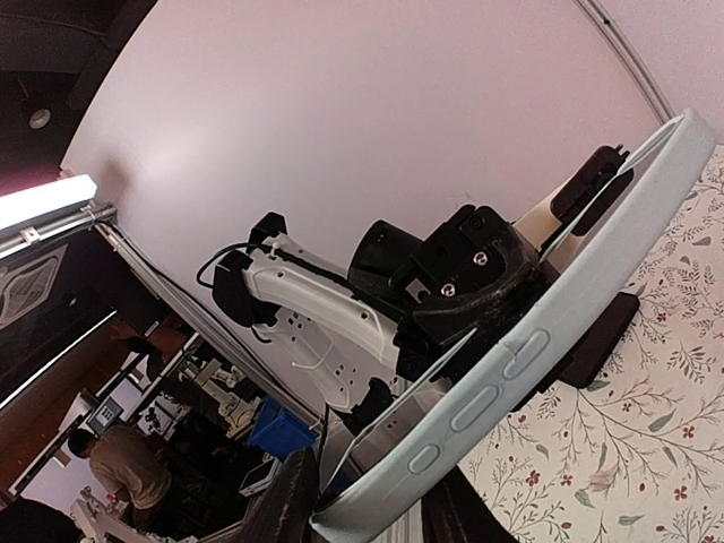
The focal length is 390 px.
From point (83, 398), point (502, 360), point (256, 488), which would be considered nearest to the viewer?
point (502, 360)

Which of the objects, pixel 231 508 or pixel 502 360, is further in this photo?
pixel 231 508

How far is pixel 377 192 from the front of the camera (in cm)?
68.9

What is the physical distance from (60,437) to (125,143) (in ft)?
10.830

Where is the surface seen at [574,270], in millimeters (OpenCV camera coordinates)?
(42, 0, 69)

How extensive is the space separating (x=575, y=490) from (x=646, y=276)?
0.311m

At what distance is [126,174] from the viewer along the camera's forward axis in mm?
709

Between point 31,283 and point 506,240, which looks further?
point 31,283

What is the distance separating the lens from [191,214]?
729 mm

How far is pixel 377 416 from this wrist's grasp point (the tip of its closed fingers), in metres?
0.478

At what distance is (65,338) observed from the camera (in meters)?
4.038

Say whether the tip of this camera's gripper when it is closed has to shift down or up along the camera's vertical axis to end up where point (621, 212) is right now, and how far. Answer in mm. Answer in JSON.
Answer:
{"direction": "up", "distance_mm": 64}

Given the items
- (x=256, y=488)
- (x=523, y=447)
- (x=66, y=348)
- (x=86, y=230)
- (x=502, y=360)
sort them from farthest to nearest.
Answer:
(x=66, y=348)
(x=256, y=488)
(x=86, y=230)
(x=523, y=447)
(x=502, y=360)

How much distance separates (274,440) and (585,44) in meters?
1.092

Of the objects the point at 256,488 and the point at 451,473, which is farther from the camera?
the point at 256,488

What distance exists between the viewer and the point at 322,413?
2.877 feet

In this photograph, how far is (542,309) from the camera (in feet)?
0.226

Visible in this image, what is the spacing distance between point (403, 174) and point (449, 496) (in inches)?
25.44

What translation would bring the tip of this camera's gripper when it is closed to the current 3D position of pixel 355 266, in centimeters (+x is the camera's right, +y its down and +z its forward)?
(-0.7, -5.5, 18.9)

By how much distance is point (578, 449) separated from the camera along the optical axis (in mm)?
351

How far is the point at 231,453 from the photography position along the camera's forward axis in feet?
11.400

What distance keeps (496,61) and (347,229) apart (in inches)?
16.33

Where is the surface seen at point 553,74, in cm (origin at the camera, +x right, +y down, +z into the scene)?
(34.7, -35.7, 58.4)

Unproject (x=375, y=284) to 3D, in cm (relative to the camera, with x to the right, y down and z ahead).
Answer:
(0.8, 1.1, 28.3)

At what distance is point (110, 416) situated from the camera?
2.828 meters

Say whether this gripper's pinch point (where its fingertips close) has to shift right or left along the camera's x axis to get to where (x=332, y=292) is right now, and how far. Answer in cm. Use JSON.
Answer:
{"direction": "left", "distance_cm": 3.0}

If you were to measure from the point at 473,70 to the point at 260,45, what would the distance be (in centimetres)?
38.5
